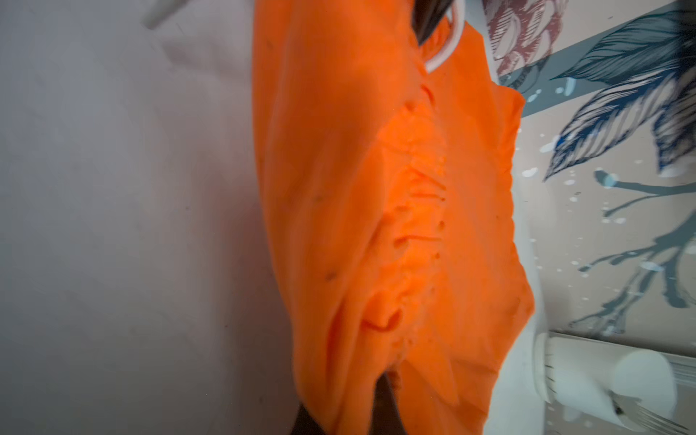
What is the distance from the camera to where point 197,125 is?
0.088 metres

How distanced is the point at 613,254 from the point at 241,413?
75.9cm

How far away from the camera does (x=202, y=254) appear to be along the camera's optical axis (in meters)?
0.087

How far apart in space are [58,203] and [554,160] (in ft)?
2.239

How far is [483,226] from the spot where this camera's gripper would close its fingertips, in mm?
237

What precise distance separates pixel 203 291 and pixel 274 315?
1.24 inches

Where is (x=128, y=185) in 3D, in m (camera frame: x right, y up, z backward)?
(-0.066, 0.008, -0.073)

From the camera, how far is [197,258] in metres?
0.086

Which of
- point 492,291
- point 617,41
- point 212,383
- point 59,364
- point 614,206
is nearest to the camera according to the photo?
point 59,364

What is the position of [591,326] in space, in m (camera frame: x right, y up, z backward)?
(0.623, -0.264, -0.623)

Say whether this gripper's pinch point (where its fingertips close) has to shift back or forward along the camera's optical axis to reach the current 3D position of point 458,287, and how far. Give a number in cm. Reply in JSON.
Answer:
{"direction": "forward", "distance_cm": 11.6}

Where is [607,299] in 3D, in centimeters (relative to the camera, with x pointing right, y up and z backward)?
(61.6, -18.7, -57.7)

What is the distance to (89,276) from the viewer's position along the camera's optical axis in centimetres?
6.7

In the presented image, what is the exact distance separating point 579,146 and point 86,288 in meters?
0.683

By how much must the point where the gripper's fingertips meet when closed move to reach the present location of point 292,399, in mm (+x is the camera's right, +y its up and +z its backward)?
(-25, -26, -14)

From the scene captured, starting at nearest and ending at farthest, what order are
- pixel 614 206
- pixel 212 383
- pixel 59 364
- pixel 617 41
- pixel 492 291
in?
pixel 59 364 < pixel 212 383 < pixel 492 291 < pixel 617 41 < pixel 614 206

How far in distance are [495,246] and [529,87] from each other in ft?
1.203

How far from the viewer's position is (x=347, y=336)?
0.229ft

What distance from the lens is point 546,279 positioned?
2.058 feet

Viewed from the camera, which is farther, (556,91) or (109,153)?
(556,91)

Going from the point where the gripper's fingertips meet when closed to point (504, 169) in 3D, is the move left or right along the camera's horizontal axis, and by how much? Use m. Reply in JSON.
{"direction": "right", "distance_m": 0.218}

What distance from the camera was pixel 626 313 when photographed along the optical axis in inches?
22.35

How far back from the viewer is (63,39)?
0.066m

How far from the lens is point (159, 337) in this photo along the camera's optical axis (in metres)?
0.078

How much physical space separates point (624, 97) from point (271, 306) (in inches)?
25.05

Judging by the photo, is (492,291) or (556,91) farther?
(556,91)

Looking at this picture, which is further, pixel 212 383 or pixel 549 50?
pixel 549 50
